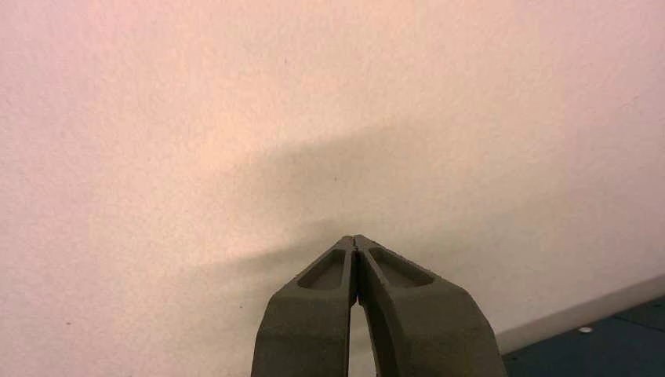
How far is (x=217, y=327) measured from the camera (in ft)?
0.686

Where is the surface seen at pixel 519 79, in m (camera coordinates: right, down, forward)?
(0.132, -0.078, 0.237)

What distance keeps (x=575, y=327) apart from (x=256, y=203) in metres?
0.225

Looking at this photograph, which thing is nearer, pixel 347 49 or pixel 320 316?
pixel 320 316

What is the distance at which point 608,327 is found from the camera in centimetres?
21.1

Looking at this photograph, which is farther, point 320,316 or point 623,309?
point 623,309

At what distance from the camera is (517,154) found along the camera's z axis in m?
0.232

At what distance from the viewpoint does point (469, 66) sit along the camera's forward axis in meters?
0.235

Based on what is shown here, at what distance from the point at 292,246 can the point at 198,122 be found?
0.098 metres

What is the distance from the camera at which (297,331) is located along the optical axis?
0.071m

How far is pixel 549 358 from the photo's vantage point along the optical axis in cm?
20.1

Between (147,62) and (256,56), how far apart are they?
0.068 meters

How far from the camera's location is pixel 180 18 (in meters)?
0.220

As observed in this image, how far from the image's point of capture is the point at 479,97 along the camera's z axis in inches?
9.19

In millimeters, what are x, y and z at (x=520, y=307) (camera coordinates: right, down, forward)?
(124, 78, 223)

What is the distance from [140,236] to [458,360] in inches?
7.78

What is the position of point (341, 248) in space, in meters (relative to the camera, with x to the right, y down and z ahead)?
(0.004, 0.021, 0.123)

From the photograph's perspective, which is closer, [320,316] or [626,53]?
[320,316]

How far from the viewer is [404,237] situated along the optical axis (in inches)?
8.66

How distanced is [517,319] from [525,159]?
10.7 cm

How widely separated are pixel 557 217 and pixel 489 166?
59 millimetres
